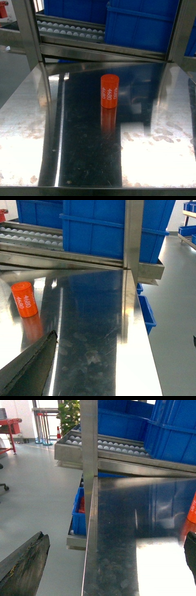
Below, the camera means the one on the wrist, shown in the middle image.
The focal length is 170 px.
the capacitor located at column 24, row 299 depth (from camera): 42.0 cm
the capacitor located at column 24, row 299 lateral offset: Left: 22.3 cm
